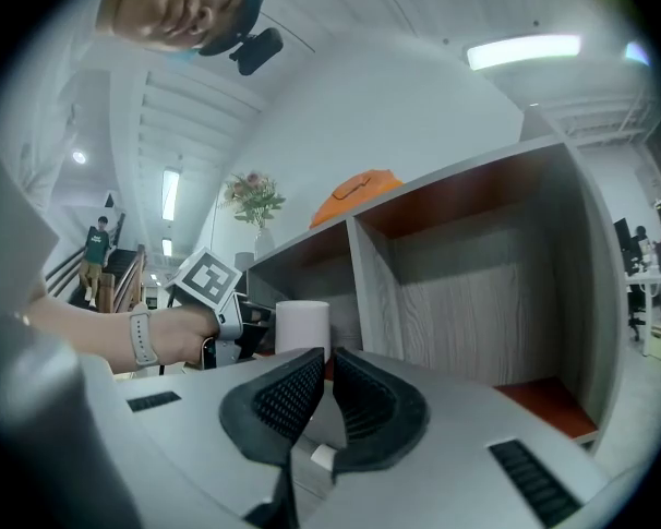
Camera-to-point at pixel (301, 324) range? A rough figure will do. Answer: around 20 centimetres
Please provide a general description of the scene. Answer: The photo shows an indoor space with white walls, where a pair of black gripper jaws points towards a grey wood-grain shelving unit. A pale cylindrical object stands near the shelving, and flowers and an orange item are on top of it. A person's arm reaches in from the left, and another person is near a staircase in the background.
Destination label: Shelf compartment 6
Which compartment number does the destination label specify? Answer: The destination label specifies compartment 6.
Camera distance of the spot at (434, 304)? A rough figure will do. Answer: around 23 centimetres
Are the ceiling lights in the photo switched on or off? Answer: Switched on
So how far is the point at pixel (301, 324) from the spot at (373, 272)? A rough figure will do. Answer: around 11 centimetres
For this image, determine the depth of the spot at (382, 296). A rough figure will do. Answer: around 21 centimetres
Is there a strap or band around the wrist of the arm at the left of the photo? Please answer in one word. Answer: Yes
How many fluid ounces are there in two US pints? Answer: 32 US fluid ounces
